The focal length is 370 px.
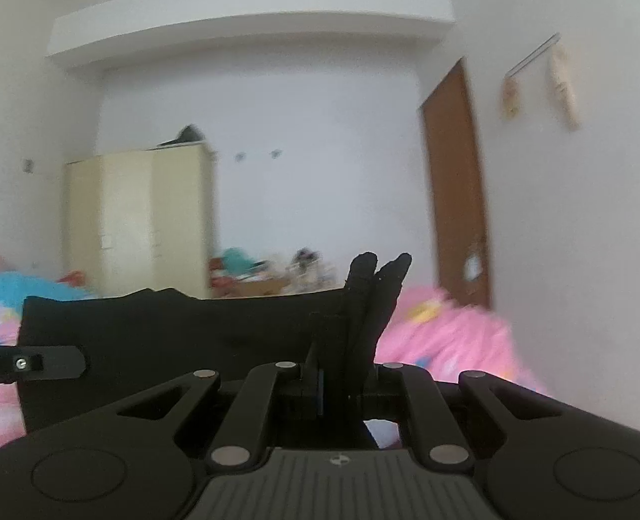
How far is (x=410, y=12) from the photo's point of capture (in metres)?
1.910

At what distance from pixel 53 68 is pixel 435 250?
2.987 metres

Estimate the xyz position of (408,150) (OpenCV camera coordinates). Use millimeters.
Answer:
(633, -790, 2576)

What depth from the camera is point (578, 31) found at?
92.5cm

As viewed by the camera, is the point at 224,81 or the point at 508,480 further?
the point at 224,81

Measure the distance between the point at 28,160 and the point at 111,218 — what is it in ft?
2.266

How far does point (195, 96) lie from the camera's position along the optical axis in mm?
2601

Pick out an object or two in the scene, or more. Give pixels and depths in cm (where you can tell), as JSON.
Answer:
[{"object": "brown door", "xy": [459, 196], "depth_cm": 205.1}, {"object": "black garment", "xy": [184, 341]}, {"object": "cream wardrobe", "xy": [143, 226], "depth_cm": 216.7}]

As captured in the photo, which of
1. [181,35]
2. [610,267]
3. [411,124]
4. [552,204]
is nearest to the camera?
[610,267]

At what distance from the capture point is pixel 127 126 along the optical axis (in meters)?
2.583

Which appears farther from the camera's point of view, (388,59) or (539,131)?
(388,59)

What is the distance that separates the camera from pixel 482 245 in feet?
5.989

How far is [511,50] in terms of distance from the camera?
1.371m

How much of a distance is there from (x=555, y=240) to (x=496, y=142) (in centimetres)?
62.9

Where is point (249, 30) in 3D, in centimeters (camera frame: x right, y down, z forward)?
(-47.7, -148.6, 209.0)

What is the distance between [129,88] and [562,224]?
315.3 centimetres

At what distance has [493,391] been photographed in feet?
0.266

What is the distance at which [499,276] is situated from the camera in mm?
1688
